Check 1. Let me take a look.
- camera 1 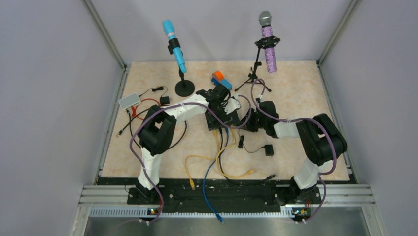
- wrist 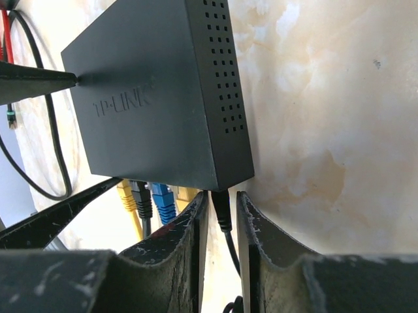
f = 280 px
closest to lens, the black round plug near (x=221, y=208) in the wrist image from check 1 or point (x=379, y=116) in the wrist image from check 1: point (x=379, y=116) in the wrist image from check 1
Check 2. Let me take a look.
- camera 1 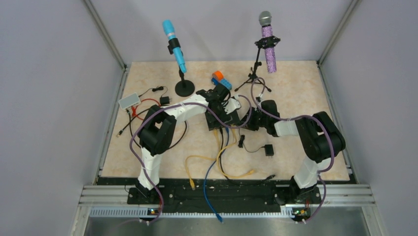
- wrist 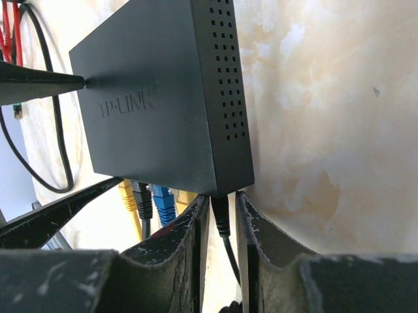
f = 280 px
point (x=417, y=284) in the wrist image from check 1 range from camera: 3.0 centimeters
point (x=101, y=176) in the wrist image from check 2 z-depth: 31.2 centimeters
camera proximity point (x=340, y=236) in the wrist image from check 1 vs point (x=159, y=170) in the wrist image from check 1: point (x=340, y=236) in the wrist image from check 1
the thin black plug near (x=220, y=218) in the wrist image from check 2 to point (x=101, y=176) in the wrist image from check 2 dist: 20.9 centimeters
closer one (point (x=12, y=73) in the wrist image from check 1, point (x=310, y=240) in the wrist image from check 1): point (x=310, y=240) in the wrist image from check 1
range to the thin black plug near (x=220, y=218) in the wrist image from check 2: 14.1 centimeters
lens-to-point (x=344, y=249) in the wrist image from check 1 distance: 11.2 centimeters
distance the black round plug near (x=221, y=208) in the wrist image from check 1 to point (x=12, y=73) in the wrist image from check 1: 14.2 centimeters
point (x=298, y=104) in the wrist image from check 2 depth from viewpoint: 11.4 centimeters
